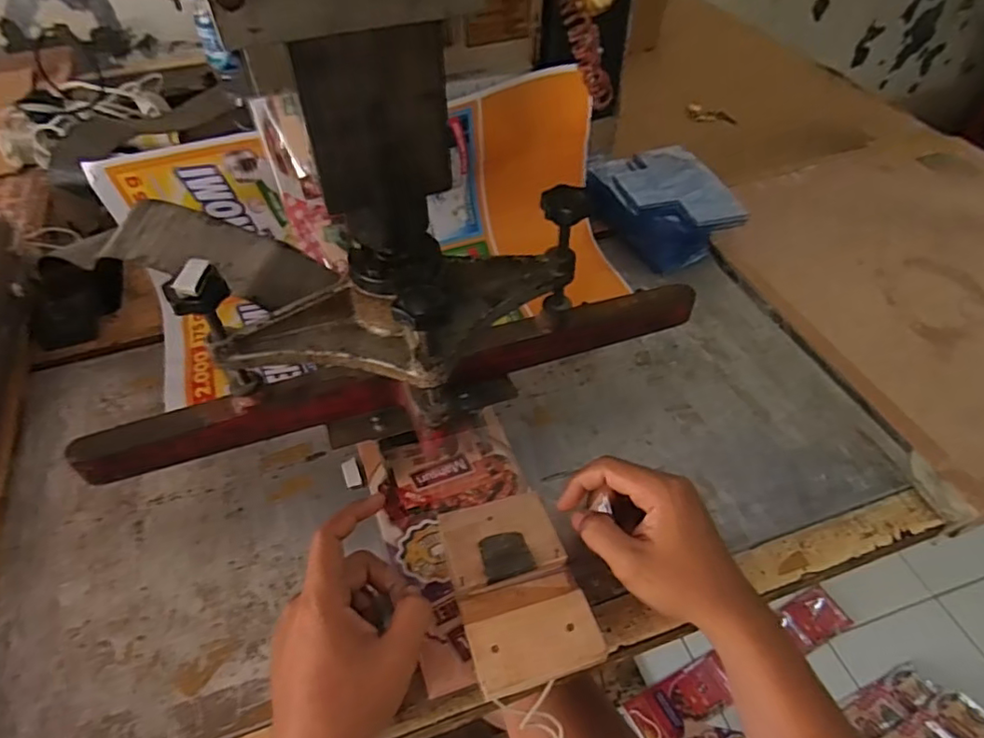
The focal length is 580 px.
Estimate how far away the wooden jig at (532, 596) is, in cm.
39.1
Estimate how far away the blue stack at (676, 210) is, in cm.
66.4
